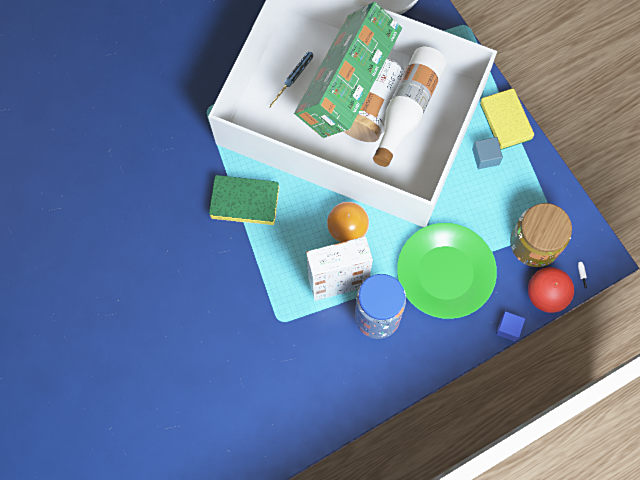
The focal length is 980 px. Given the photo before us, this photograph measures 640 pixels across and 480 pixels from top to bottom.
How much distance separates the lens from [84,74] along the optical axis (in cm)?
178.8

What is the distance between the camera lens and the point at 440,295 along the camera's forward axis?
165.7 centimetres

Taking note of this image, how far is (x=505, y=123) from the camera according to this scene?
1.724 m

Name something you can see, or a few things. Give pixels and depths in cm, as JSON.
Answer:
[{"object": "sponge", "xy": [506, 118], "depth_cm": 172.6}]

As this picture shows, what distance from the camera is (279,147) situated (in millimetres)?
1625

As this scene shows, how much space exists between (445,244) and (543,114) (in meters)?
0.946

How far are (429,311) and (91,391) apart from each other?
1.891 feet

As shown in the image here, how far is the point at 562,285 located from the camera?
159.6cm

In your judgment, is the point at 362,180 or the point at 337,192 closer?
the point at 362,180

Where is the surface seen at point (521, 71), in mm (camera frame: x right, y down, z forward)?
(521, -435, 2530)

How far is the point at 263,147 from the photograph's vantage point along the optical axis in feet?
5.437

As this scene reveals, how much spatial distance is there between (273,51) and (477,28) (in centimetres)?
94.4

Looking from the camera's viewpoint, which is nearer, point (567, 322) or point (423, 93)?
point (423, 93)

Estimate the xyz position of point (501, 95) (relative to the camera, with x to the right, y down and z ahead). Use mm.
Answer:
(322, -257, 1739)

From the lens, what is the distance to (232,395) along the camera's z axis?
161.7 cm

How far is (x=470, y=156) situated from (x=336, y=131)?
0.904 ft

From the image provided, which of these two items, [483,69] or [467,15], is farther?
[467,15]

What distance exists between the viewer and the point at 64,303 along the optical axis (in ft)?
5.463
